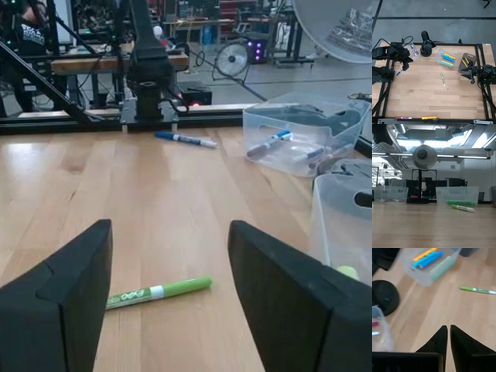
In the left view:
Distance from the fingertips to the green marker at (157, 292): twenty-one centimetres.
